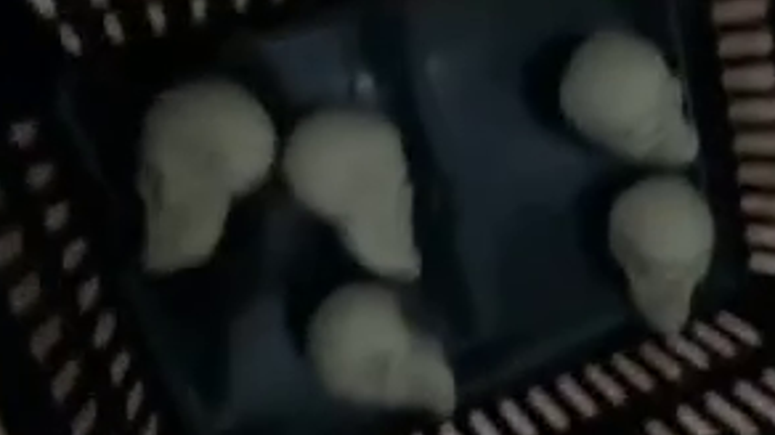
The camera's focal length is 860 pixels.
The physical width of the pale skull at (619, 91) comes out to 20 mm.
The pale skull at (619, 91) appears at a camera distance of 163 mm.
